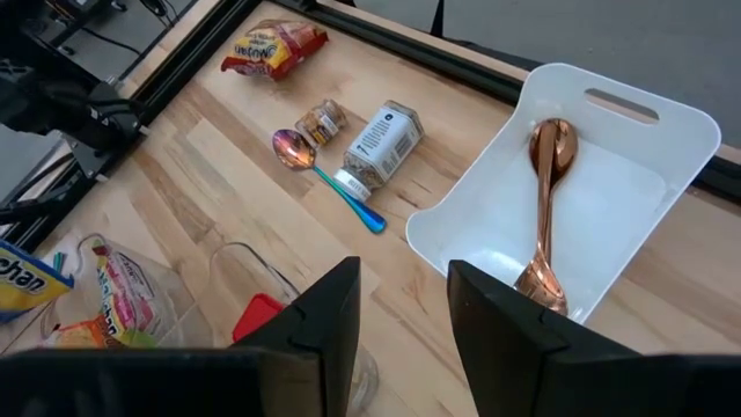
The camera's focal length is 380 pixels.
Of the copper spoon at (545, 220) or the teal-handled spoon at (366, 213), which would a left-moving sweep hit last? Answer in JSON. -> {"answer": "the teal-handled spoon"}
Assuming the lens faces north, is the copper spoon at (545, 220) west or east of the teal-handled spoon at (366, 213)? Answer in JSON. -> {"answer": "east"}
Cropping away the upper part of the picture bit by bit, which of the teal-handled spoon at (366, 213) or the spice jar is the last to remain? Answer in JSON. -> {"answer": "the teal-handled spoon"}
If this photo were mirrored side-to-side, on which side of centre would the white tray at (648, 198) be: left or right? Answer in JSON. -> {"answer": "left"}
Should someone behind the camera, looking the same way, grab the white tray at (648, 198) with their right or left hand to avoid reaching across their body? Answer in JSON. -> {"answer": "right"}
